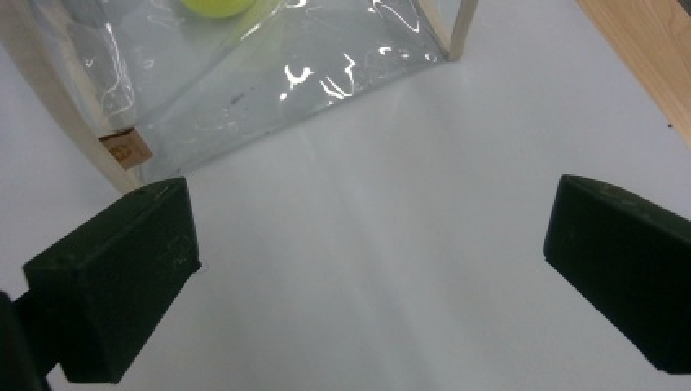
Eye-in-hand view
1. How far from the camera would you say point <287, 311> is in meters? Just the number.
0.216
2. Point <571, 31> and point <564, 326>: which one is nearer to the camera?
point <564, 326>
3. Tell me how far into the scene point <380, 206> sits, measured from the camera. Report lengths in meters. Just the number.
0.232
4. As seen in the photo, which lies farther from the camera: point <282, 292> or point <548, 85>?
point <548, 85>
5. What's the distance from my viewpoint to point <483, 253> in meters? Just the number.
0.226
